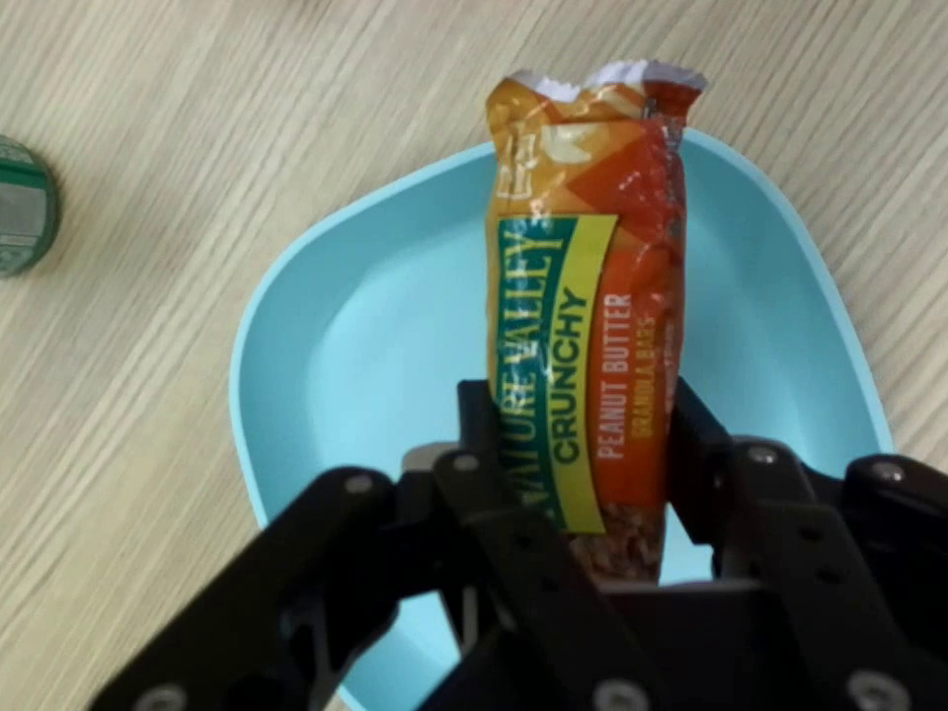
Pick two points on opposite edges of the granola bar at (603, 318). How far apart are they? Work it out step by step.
Physical span ≈ 3.8 cm
Edges: (488, 308), (682, 326)
Span in pixels = sqrt((682 - 488)^2 + (326 - 308)^2) = 195 px
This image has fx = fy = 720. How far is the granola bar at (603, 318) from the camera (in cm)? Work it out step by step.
Distance = focal length * physical span / span in pixels = 720 * 3.8 / 195 = 14.0 cm
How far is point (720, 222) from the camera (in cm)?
21.6
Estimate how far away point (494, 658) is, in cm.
8.2
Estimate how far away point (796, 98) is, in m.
0.221
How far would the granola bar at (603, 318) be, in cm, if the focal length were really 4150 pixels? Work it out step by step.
Distance = focal length * physical span / span in pixels = 4150 * 3.8 / 195 = 80.9 cm
